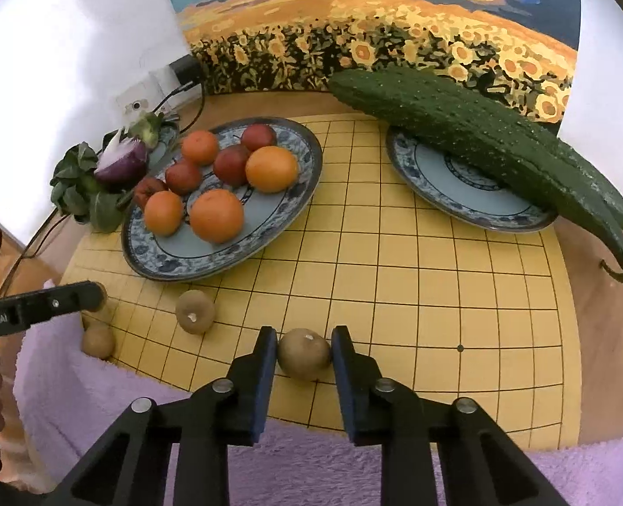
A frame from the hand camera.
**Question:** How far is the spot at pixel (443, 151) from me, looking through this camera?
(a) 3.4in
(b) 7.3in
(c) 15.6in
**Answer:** b

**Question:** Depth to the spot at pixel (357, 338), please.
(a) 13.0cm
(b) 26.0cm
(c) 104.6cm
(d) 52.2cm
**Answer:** a

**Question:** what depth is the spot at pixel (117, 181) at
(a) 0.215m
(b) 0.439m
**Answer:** a

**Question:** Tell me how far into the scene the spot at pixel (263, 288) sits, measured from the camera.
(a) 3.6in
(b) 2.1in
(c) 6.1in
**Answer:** c

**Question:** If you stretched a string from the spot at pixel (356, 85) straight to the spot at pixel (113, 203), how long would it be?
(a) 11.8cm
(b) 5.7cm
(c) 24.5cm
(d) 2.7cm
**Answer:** c

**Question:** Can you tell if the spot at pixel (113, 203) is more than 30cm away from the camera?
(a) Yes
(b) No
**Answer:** b

